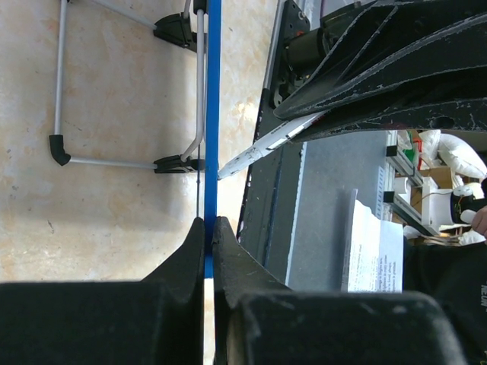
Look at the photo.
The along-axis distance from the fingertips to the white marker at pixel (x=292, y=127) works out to 0.063 meters.
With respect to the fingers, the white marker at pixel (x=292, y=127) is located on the right.
